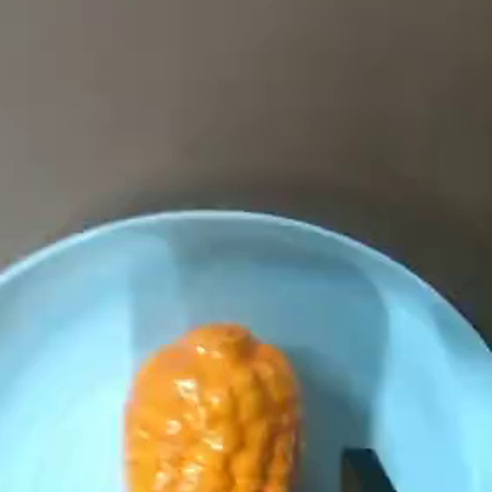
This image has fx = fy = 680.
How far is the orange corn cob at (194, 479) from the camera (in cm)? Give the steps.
Actual size ≈ 4.1 cm
Edges: (126, 479), (292, 479)
Apparent size = 292 - 126 = 166 px
Depth = focal length × actual size / apparent size = 680 × 4.1 / 166 = 16.8 cm
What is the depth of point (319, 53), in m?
0.183
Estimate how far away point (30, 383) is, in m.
0.192
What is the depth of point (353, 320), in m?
0.190
